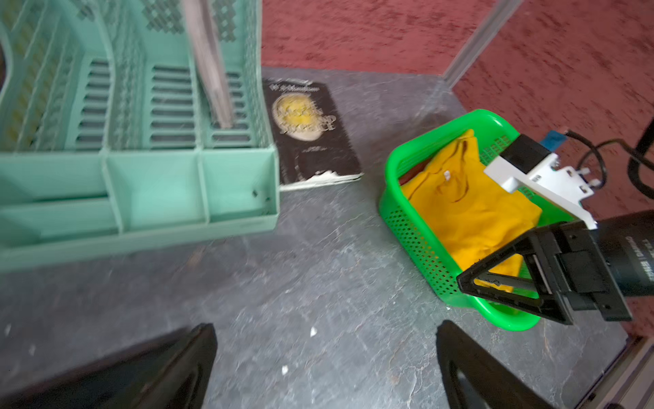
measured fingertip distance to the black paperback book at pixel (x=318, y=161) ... 31.4 centimetres
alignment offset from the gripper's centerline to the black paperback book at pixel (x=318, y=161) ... 0.9 centimetres left / 2.8 centimetres down
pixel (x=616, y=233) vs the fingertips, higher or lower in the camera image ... higher
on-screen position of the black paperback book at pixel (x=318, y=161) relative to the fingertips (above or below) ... above
